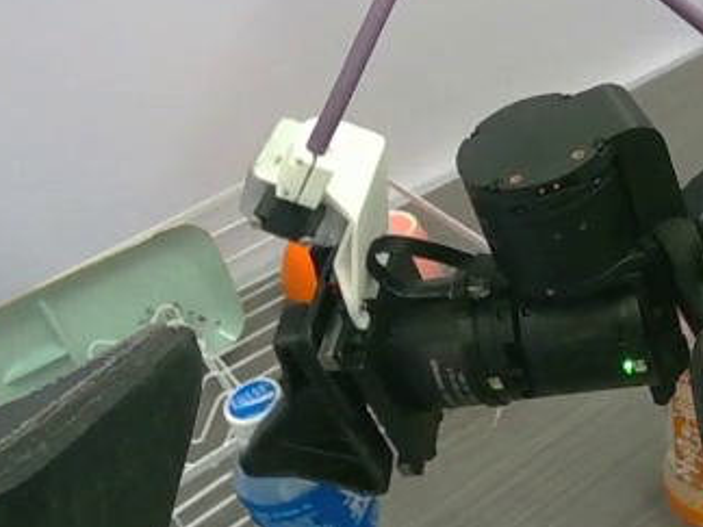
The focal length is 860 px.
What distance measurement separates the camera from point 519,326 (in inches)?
13.00

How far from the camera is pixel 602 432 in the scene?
2.140 feet

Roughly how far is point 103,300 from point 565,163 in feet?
1.886

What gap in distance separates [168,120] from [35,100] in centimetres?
11.8

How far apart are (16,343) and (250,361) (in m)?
0.195

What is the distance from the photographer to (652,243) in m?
0.294

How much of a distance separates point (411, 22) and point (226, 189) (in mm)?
265

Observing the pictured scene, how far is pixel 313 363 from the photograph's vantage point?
33.6cm

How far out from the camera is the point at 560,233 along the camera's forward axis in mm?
279

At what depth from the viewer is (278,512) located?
432 millimetres

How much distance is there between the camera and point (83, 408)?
114mm

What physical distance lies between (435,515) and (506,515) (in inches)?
2.12

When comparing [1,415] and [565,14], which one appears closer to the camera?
[1,415]

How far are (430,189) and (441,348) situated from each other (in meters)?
0.660

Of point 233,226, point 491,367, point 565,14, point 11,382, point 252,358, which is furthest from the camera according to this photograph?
point 565,14

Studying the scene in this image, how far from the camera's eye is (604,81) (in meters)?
1.067

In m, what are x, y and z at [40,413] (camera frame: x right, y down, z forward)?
(-0.038, 0.018, 0.111)

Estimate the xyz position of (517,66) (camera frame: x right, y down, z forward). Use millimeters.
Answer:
(198, -236, 995)

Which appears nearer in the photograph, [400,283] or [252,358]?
[400,283]

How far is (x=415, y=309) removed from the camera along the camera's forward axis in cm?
35.0

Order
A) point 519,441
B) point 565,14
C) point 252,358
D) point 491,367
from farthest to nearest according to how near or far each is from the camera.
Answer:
point 565,14 → point 252,358 → point 519,441 → point 491,367

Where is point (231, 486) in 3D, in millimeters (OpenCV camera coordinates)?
(-94, 178, 704)

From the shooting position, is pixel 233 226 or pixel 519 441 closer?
pixel 519 441
